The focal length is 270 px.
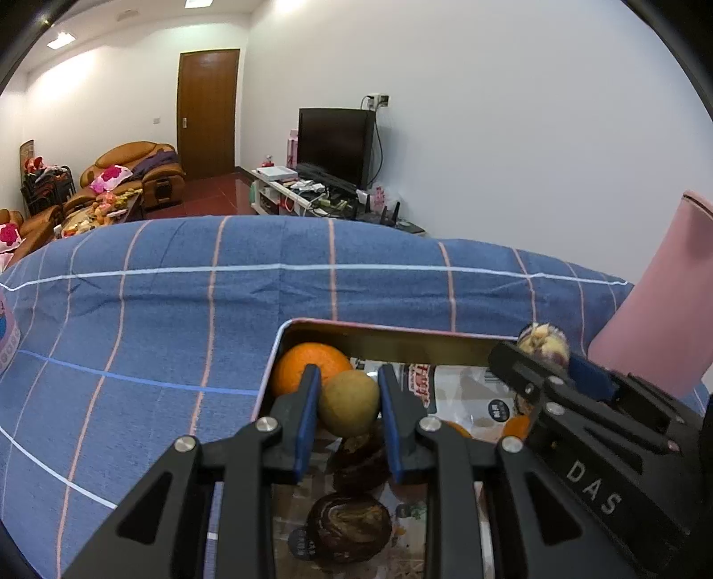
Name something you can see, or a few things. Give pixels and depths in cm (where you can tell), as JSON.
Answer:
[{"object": "blue checked cloth", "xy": [178, 312], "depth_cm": 17.5}, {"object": "open metal tin", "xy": [312, 328], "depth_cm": 15.1}, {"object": "orange", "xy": [312, 358]}, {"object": "small yellow-green round fruit", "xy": [348, 403], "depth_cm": 9.7}, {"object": "television", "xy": [334, 144], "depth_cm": 140.8}, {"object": "wooden door", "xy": [206, 113], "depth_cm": 281.3}]

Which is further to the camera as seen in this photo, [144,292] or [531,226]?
[531,226]

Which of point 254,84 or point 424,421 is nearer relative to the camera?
point 424,421

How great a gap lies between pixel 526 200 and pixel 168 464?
113.7 centimetres

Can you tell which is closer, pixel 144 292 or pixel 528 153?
pixel 144 292

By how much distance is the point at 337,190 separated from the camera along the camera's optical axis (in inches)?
57.53

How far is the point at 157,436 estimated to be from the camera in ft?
0.39

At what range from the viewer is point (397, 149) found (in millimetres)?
1246

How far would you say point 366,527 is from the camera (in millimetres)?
86

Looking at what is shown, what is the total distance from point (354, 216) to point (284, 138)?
1.65 m

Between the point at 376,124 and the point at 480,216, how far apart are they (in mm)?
710

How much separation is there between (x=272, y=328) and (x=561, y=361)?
0.578 feet

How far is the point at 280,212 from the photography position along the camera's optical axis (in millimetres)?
1810

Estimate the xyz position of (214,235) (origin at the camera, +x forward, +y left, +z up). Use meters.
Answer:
(0.192, 0.106, 0.054)

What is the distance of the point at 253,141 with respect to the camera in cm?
289.5

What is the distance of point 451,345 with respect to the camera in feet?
0.53

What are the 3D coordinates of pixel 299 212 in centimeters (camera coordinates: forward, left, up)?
(151.8, 28.9, 53.7)

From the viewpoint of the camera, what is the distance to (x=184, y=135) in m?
2.81
